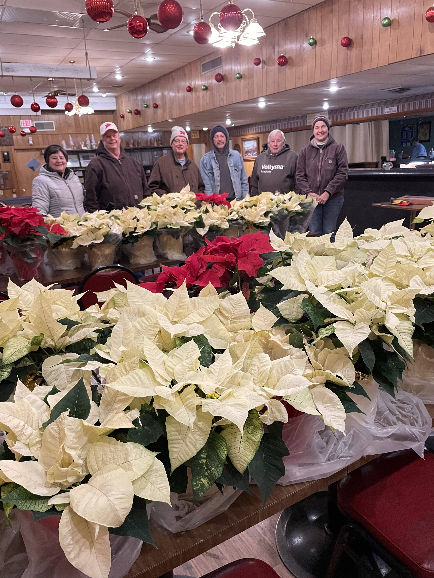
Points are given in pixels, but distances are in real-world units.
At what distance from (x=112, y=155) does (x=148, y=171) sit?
6487mm

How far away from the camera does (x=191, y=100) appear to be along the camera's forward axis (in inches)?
296

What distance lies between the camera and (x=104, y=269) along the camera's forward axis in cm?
237

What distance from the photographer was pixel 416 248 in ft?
3.89

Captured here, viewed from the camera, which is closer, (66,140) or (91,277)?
(91,277)

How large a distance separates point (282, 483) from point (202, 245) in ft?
7.21

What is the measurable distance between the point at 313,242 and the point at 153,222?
150 centimetres

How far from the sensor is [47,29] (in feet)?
16.2

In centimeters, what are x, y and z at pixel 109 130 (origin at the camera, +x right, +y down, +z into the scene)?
(-97, -142, 381)

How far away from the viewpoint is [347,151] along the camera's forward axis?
8.82 meters

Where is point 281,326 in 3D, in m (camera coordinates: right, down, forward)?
(0.15, 0.08, 0.95)

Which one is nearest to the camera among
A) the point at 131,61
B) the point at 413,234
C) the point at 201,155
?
the point at 413,234

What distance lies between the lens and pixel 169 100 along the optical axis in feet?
26.9

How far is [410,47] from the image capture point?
4.04 metres

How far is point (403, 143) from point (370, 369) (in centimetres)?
958

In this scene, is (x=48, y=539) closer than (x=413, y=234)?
Yes

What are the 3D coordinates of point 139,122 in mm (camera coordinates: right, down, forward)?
(-1759, -3769, 9602)

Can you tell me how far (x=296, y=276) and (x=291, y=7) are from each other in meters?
4.98

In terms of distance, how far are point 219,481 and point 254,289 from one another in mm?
709

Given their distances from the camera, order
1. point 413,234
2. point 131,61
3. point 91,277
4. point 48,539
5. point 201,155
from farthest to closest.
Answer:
point 201,155 → point 131,61 → point 91,277 → point 413,234 → point 48,539

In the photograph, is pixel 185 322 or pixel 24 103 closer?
pixel 185 322

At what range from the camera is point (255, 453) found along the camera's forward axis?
2.30 feet

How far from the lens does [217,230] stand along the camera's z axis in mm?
2668
